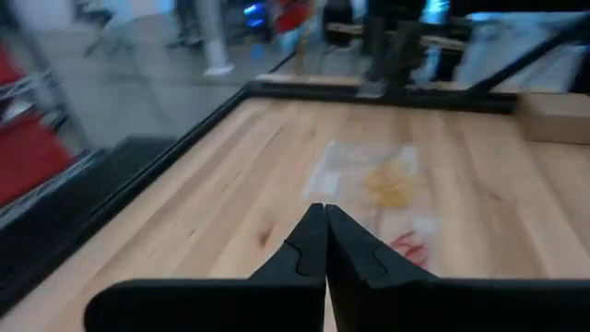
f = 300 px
farther item, the surface at (132, 100) vs the surface at (464, 233): The surface at (132, 100)
farther item, the surface at (120, 74) vs the surface at (446, 154): The surface at (120, 74)
farther item, the surface at (545, 161) vs the surface at (526, 63): The surface at (526, 63)
the surface at (158, 90) camera distance: 322.0 centimeters
d(the surface at (464, 233), the surface at (158, 90)): 345.9 centimeters
3D distance between the surface at (446, 154) and the surface at (132, 100): 325.1 centimeters
